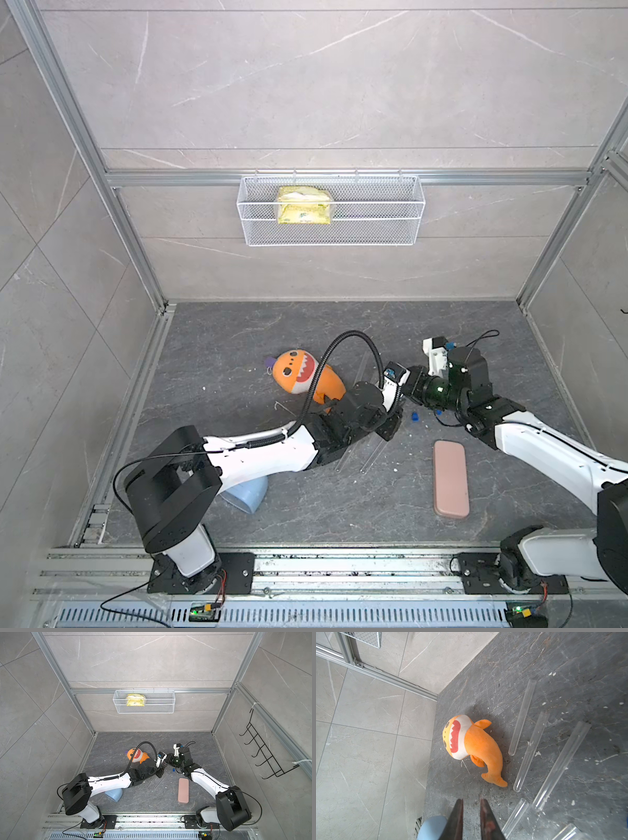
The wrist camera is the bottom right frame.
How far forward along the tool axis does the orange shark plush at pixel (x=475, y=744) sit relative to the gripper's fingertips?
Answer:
In the pointing direction, the distance still to close between the jaws and the orange shark plush at pixel (x=475, y=744) is 17cm.
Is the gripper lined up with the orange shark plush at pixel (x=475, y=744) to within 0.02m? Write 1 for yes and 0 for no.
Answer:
0
